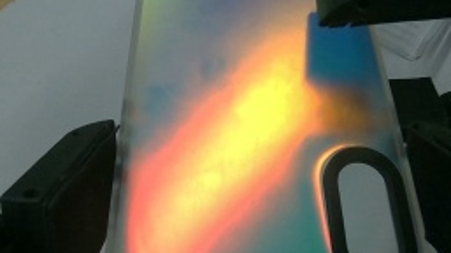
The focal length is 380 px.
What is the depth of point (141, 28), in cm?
10.5
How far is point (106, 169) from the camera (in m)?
0.08
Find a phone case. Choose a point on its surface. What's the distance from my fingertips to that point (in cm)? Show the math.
Where the fingertips would meet: pixel (252, 146), depth ≈ 11.4 cm
Phone case: pixel (258, 106), depth ≈ 9.2 cm
Forward = object depth − fingertip depth = 9.2 − 11.4 = -2.2 cm
Right of the fingertips ≈ 0.0 cm
Down from the fingertips ≈ -1.1 cm
Straight-line distance = √(forward² + right² + down²) = √((-2.2)² + 0.0² + (-1.1)²) = 2.5 cm
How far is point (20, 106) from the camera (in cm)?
31.6
